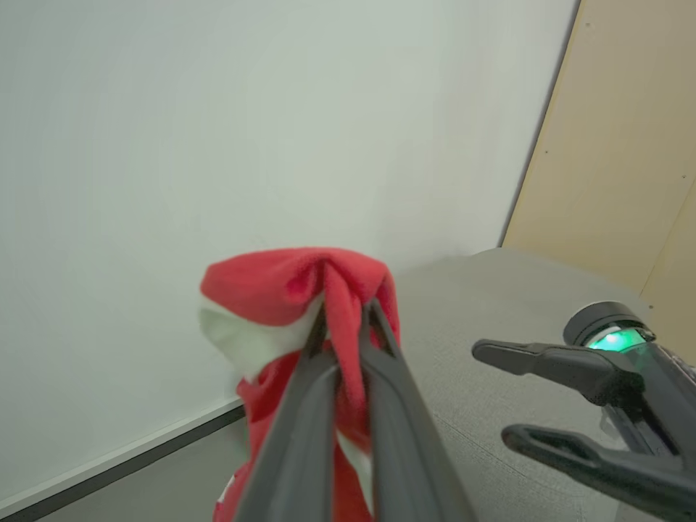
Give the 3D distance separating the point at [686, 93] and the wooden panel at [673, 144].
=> Approximately 172 millimeters.
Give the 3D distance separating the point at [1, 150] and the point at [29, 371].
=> Approximately 298 millimeters.
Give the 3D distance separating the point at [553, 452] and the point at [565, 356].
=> Approximately 62 millimeters.
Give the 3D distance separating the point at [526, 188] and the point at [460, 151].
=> Approximately 607 millimeters.
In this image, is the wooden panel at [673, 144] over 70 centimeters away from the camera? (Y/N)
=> Y.
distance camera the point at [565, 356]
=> Estimated at 163 millimeters.
